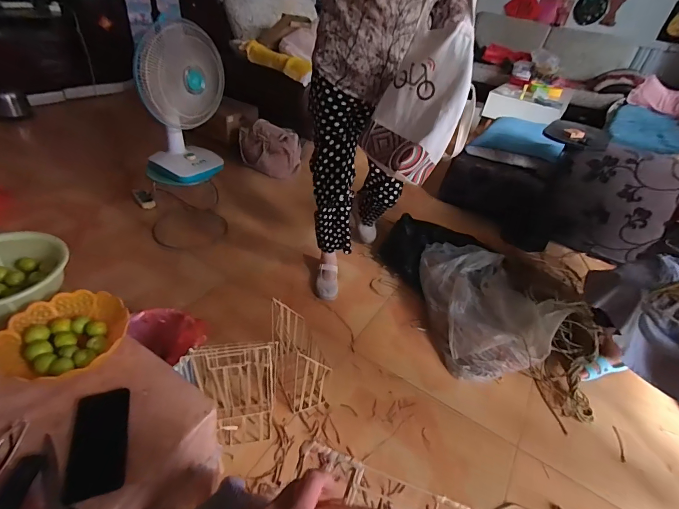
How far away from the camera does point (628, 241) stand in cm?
174.1

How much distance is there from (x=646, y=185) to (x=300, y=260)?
159.9 centimetres

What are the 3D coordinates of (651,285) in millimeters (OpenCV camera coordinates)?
(911, 90, 1055)

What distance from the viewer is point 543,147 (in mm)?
1832

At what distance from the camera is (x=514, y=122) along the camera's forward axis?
2.141 metres

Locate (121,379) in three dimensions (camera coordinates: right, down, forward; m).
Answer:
(-0.385, 0.221, 0.638)

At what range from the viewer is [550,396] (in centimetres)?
122.1

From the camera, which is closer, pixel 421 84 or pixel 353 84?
pixel 421 84

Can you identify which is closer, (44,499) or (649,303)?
(44,499)

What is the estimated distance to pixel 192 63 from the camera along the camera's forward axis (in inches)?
48.48

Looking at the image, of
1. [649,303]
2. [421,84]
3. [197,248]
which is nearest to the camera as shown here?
[421,84]

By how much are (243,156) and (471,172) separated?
51.03 inches

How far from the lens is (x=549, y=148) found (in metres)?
1.799

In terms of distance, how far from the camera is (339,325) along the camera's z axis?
1414mm

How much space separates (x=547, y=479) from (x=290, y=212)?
1442mm

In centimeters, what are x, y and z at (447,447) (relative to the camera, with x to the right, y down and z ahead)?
(31.0, 55.6, 104.1)

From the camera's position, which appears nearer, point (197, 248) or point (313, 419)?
point (313, 419)

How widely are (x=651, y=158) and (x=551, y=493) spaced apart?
4.852 feet

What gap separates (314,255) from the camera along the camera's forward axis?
1613 millimetres

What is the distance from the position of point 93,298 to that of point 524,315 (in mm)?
1277

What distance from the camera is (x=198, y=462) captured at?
0.628 m

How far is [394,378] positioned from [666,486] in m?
0.823

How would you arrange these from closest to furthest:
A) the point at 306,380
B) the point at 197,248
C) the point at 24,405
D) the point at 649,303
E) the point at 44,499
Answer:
the point at 44,499
the point at 24,405
the point at 306,380
the point at 649,303
the point at 197,248
